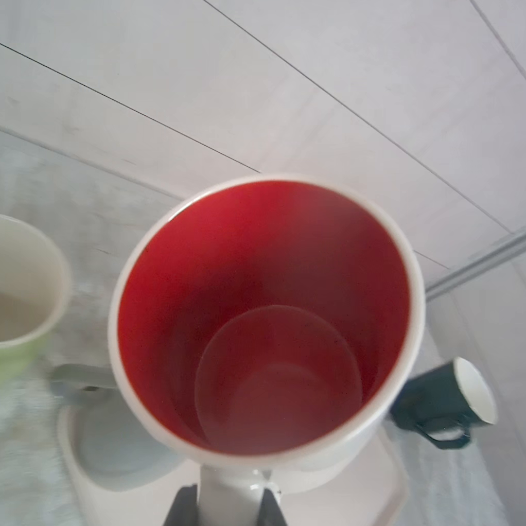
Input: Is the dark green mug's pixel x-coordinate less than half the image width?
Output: no
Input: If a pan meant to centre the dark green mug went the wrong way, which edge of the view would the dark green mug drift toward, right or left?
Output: right
